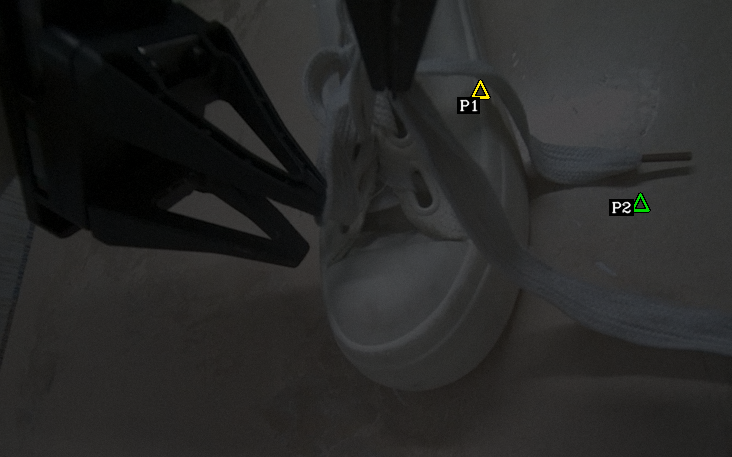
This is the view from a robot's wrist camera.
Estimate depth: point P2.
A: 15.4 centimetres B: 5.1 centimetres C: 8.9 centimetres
A: 15.4 centimetres
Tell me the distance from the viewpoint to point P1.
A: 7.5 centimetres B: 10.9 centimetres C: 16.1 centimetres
C: 16.1 centimetres
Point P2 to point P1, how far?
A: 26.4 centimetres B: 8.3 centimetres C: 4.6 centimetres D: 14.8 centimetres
B: 8.3 centimetres
